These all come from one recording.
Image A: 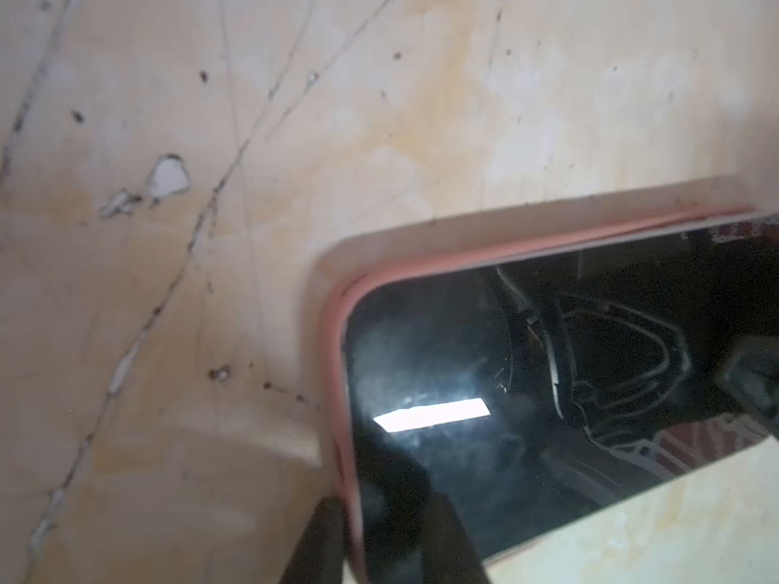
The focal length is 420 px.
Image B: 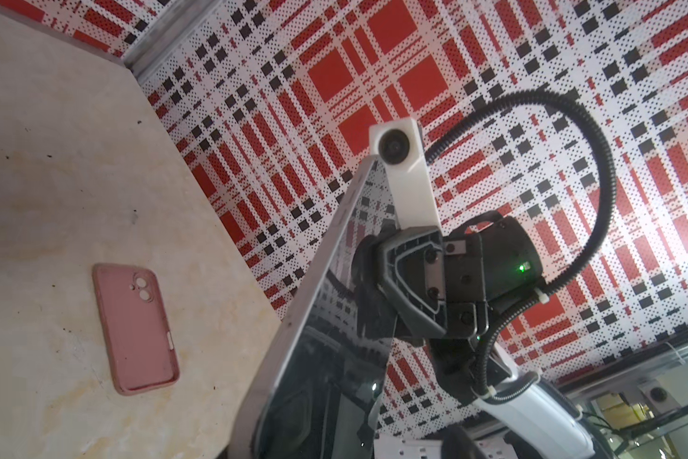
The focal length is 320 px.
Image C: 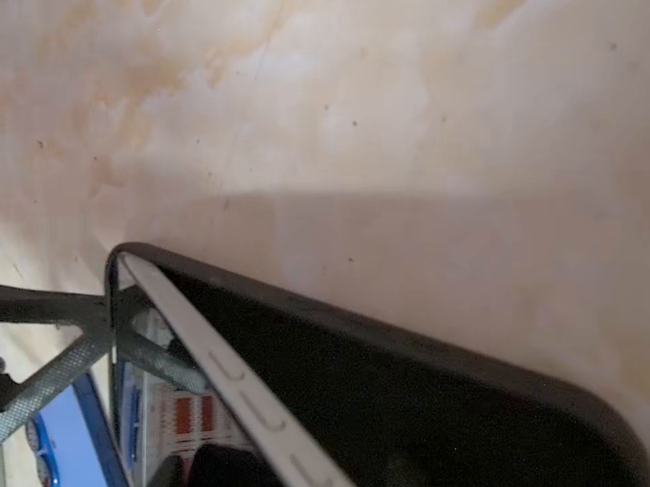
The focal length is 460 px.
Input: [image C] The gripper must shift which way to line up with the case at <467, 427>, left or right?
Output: right
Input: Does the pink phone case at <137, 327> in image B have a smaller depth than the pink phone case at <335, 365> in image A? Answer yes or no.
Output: No
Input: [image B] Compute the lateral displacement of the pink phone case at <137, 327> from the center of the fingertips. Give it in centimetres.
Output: 25.7 to the left
